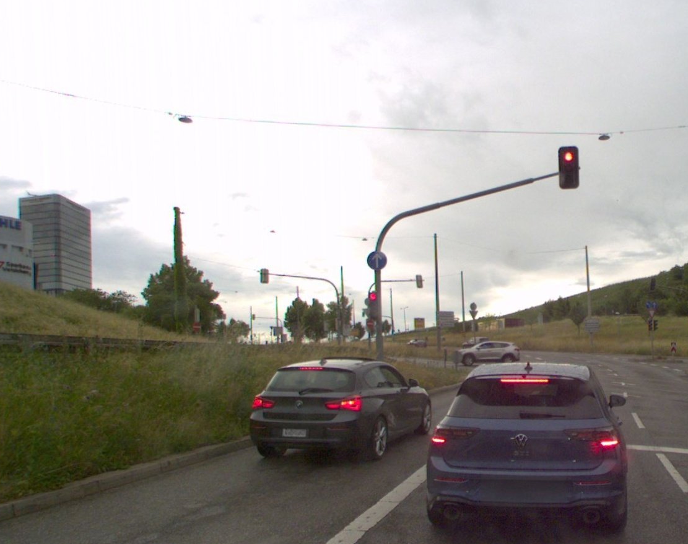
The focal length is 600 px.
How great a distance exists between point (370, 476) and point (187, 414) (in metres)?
3.60

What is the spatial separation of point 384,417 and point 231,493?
2.66m

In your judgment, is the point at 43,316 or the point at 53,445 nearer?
the point at 53,445

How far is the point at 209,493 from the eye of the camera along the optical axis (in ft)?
23.6

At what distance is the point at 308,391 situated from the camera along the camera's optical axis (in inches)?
333

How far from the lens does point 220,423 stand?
1051cm

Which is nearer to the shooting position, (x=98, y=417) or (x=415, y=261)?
(x=98, y=417)

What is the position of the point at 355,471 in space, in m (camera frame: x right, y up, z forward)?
(0.18, -2.54, 7.89)

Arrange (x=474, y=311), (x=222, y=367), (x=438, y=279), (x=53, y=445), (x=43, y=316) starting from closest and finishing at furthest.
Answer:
(x=53, y=445), (x=222, y=367), (x=43, y=316), (x=474, y=311), (x=438, y=279)

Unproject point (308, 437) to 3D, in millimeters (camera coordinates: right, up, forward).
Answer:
(-413, -2171, 8327)

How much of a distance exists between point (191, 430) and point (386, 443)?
2.84 m

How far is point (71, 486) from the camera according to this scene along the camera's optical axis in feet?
23.8

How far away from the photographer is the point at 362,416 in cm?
843

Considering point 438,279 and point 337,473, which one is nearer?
point 337,473

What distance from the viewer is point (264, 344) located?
1836 centimetres

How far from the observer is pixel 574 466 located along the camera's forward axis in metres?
4.26

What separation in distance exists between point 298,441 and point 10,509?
3.00m

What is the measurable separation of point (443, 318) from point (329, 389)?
5122 centimetres

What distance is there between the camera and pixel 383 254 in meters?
18.9

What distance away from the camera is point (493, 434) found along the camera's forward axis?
4587 mm

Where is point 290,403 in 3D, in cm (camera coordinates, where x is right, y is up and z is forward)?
(-64, -175, 854)

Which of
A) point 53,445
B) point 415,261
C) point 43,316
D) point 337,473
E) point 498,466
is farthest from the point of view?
point 43,316

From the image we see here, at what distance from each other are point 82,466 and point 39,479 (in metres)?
0.47
